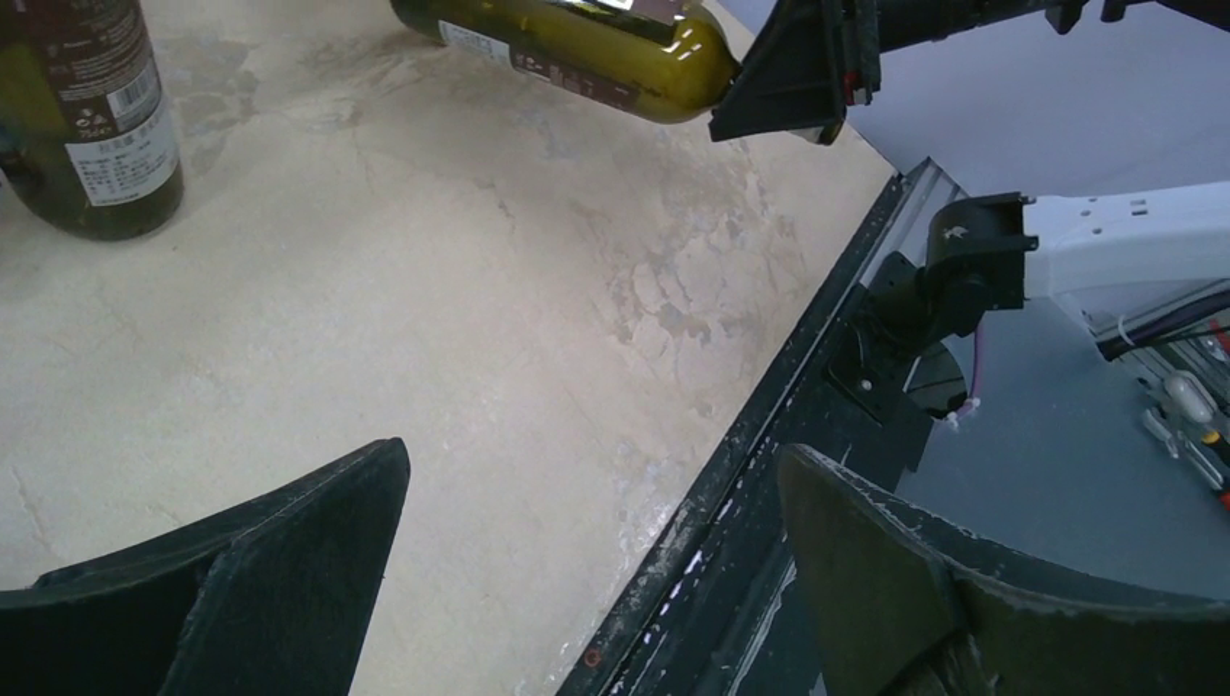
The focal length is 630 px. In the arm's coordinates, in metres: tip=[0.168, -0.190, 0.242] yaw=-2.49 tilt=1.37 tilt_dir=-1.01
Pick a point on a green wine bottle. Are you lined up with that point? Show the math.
Green wine bottle: at (634, 54)
Where the gripper would land if lowered vertically: (437, 590)
Error right in the image ≈ 0.052 m
Error up in the image ≈ 0.285 m
Image right, in the arm's axes = (cos(yaw), sin(yaw)) = (cos(-2.49), sin(-2.49)) = (-0.795, -0.606)
Image up, in the arm's axes = (-sin(yaw), cos(yaw)) = (0.606, -0.795)
Move = error right × image right + error up × image up = 0.052 × (-0.795, -0.606) + 0.285 × (0.606, -0.795) = (0.131, -0.258) m
Goal = tip + move = (0.168, -0.190) + (0.131, -0.258) = (0.299, -0.448) m
Distance to move = √(0.131² + (-0.258)²) = 0.289 m
Lined up (within 0.02 m)? 0.289 ≥ 0.02, so no
